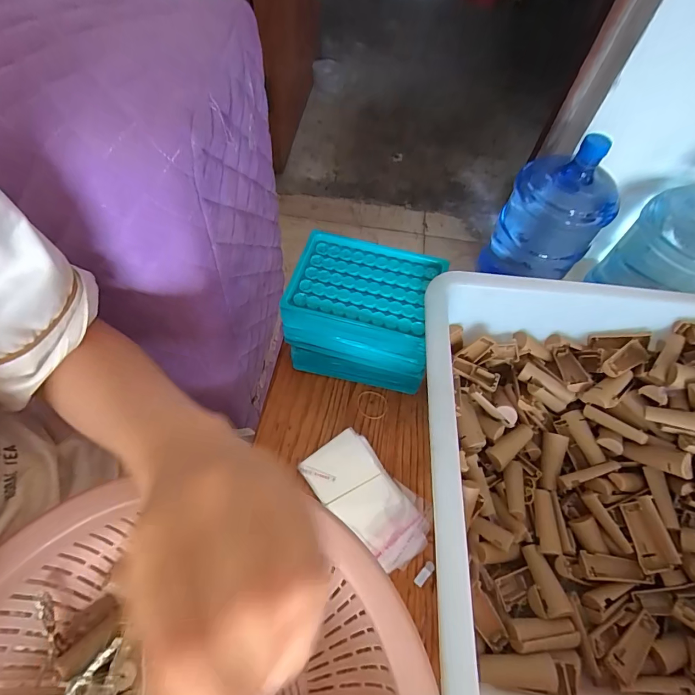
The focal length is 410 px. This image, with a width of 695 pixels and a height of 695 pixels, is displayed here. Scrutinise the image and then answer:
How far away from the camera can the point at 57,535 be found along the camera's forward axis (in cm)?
24.5

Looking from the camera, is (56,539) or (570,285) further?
(570,285)

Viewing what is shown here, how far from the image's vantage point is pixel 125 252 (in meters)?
0.31

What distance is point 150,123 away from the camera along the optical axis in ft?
0.83

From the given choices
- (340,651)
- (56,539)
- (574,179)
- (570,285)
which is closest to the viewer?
(56,539)

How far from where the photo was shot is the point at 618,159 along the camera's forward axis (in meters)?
0.95

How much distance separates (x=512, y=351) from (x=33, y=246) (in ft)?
1.22

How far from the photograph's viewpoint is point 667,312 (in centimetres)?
35.1

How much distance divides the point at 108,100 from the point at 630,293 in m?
0.42

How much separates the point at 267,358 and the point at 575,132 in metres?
0.90

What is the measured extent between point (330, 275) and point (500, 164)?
1.28m

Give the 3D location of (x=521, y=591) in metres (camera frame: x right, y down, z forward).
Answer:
(0.133, 0.186, 0.310)

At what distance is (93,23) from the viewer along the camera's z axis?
0.29 m

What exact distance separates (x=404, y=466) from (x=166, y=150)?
319mm

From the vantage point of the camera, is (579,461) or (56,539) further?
(579,461)

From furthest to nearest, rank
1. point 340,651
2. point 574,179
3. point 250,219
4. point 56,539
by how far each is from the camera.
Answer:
point 574,179 > point 250,219 > point 340,651 > point 56,539

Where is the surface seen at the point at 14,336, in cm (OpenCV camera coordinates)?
(-19.2, -0.6, 23.5)

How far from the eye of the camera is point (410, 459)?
386 mm

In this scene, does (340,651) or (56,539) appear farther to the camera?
(340,651)

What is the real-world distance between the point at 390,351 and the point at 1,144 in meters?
0.31

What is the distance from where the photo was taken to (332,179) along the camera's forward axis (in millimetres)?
1395

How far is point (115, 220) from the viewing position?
0.960 ft

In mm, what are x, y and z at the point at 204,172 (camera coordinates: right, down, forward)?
(-101, -124, 288)
